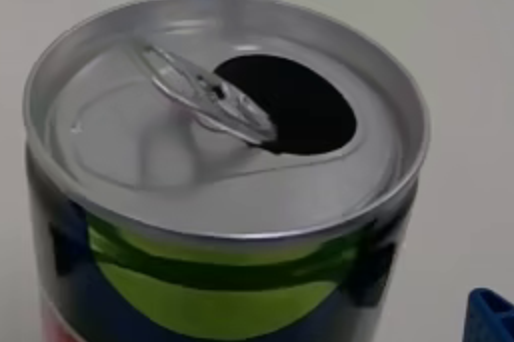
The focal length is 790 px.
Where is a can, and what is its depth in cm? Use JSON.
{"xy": [217, 239], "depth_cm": 8.4}
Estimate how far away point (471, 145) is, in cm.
25.7
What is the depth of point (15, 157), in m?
0.25
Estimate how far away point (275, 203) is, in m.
0.09
